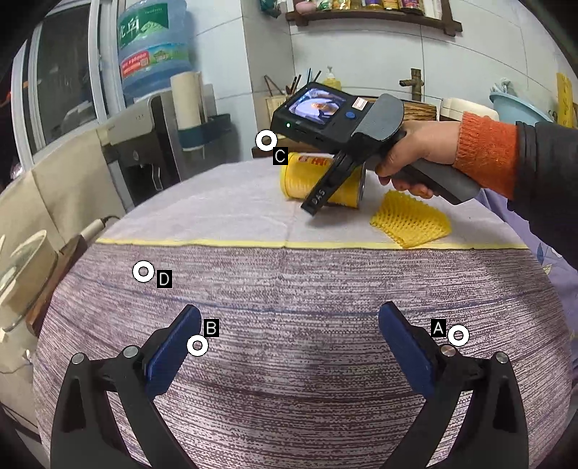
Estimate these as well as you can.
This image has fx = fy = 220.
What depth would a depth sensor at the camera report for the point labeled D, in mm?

~235 millimetres

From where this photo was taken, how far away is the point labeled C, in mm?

~709 millimetres

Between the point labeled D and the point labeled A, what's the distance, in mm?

~350 millimetres

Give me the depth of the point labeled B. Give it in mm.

~162 millimetres

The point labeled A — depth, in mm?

~140 millimetres

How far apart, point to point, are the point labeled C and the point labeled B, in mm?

~702 millimetres

